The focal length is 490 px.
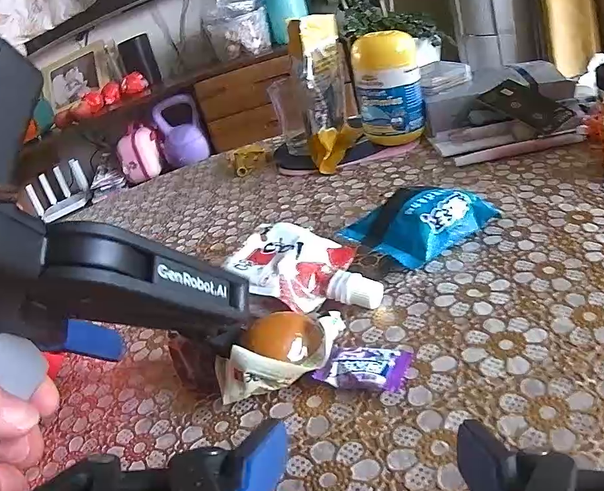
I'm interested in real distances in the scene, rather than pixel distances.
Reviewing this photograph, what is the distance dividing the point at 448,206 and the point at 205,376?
6.82 inches

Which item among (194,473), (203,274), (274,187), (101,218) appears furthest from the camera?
(101,218)

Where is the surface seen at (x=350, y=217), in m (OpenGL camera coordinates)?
(0.037, 0.022, -0.377)

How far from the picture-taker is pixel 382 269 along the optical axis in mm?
306

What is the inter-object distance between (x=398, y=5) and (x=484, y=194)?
1.494 m

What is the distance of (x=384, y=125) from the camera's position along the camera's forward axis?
45.9cm

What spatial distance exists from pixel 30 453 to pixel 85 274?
0.064 metres

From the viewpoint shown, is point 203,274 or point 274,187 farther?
point 274,187

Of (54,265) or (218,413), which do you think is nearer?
(54,265)

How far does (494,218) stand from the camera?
32.1cm

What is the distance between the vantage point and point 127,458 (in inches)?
9.01

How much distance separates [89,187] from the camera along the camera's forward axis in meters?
1.844

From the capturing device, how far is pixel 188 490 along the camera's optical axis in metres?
0.075

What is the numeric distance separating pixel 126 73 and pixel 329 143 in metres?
1.611

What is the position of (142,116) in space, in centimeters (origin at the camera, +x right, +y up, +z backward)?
(-59.1, 48.0, -171.5)

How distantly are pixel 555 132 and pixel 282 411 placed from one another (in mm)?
341

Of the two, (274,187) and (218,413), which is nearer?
(218,413)

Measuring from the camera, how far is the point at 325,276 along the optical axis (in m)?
0.282

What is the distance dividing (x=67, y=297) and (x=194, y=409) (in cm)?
12.5

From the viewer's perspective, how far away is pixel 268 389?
0.225 m

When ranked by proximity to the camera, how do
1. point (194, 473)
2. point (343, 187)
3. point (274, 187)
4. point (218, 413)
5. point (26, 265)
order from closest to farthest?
point (194, 473) < point (26, 265) < point (218, 413) < point (343, 187) < point (274, 187)

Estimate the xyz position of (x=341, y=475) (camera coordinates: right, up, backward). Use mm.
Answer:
(14, -94, -187)

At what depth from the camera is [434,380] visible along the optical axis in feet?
0.709
